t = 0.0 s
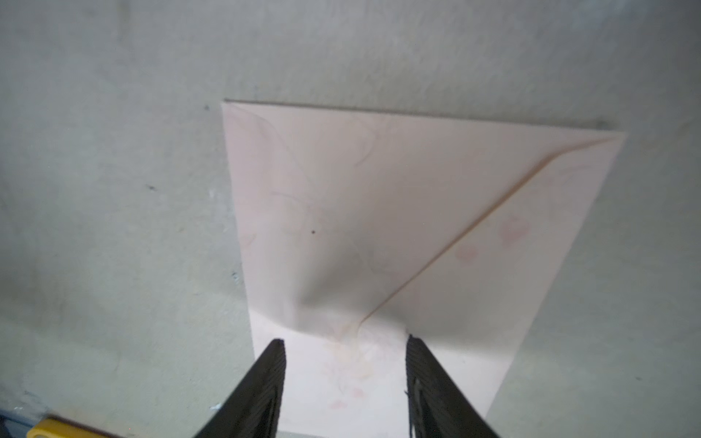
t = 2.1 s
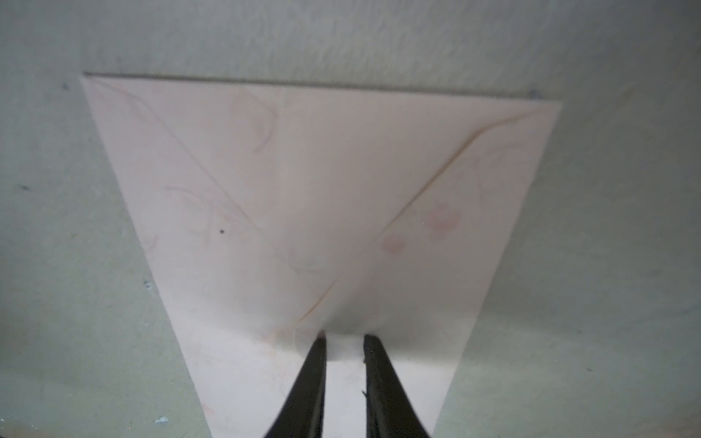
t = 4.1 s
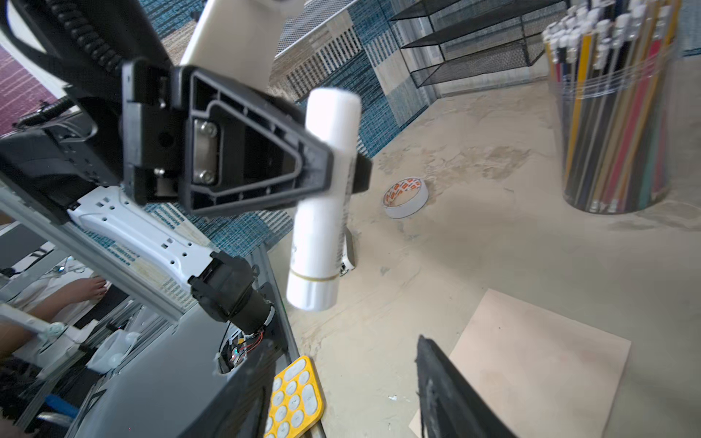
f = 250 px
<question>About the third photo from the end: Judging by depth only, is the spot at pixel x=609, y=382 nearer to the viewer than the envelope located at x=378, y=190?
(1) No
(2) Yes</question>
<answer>1</answer>
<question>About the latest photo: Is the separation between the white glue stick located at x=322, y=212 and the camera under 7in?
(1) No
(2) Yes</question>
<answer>2</answer>
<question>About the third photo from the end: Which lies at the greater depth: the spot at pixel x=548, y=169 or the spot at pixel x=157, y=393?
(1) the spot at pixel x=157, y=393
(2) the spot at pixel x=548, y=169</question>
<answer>1</answer>
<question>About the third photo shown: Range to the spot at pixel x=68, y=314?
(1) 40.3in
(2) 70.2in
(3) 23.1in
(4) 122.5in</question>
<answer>1</answer>
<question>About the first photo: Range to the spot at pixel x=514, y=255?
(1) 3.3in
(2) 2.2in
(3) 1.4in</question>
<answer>1</answer>
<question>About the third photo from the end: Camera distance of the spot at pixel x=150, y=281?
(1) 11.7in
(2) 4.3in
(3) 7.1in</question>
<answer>2</answer>
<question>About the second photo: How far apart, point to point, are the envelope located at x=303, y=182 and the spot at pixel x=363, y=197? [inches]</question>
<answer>0.6in</answer>
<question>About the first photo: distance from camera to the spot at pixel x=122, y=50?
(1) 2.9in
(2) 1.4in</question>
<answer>1</answer>
